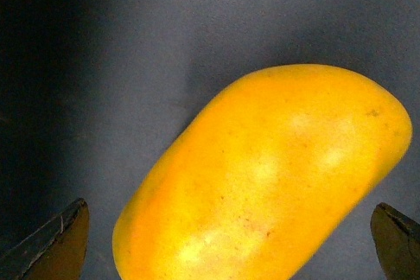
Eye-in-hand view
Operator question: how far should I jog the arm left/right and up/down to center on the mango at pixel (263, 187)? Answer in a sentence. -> That's 0.010 metres to the right and 0.009 metres up.
